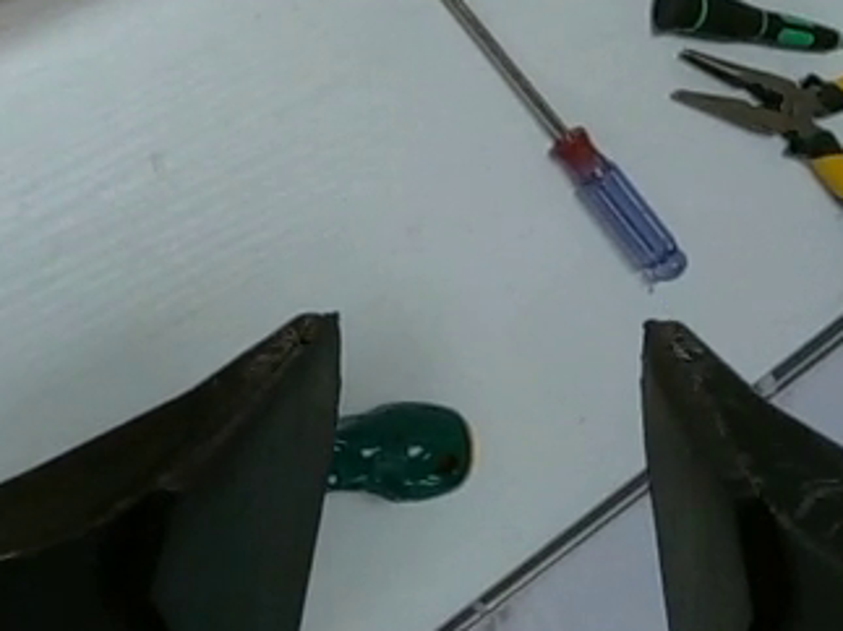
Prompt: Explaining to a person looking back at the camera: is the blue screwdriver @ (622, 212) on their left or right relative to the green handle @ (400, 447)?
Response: left

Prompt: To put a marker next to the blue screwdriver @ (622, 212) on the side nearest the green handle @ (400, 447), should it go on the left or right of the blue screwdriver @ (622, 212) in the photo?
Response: left

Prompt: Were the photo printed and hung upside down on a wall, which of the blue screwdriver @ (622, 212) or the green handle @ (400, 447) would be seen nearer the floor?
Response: the blue screwdriver

